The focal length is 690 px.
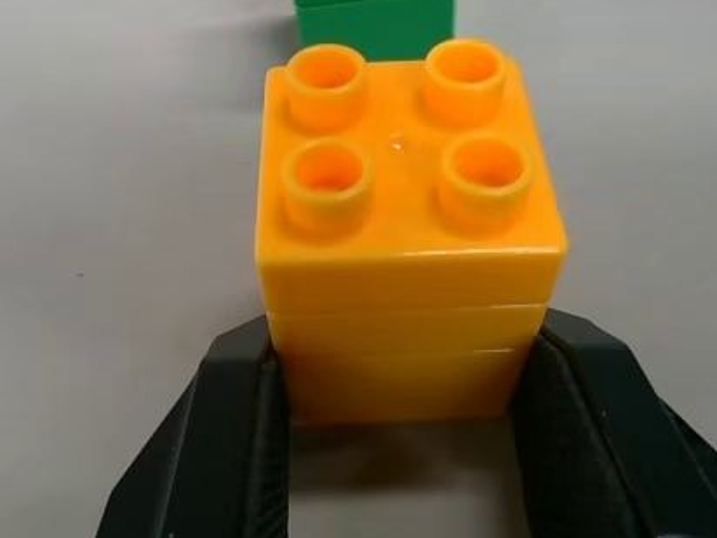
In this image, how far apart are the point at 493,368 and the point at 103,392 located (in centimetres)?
5.6

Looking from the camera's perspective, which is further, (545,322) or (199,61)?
(199,61)

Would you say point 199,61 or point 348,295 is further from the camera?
point 199,61

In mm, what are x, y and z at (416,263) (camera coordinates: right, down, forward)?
(6, -1, 74)

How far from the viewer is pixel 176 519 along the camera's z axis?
60 millimetres

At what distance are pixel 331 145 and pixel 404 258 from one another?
16 millimetres

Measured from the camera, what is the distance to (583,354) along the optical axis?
0.080m

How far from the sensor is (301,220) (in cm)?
7.5

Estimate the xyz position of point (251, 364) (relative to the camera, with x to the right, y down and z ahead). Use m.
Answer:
(-0.013, 0.011, 0.081)

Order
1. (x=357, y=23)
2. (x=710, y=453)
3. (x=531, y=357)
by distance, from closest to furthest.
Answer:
1. (x=710, y=453)
2. (x=531, y=357)
3. (x=357, y=23)

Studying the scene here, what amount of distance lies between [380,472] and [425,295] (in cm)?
2.6

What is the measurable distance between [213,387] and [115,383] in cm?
2.8

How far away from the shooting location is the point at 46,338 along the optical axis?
0.352ft

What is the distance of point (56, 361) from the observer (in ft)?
0.340

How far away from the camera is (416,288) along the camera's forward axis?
77 mm

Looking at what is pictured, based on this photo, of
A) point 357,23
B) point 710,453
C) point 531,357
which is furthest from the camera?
point 357,23

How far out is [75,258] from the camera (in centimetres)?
11.9

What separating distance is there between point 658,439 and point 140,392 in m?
0.067

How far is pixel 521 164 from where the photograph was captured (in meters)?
0.077

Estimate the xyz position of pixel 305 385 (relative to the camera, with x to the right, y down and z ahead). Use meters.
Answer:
(-0.007, 0.016, 0.093)

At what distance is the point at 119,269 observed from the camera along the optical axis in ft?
0.379

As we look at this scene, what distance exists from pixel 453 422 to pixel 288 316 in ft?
0.090

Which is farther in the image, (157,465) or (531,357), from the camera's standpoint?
(531,357)
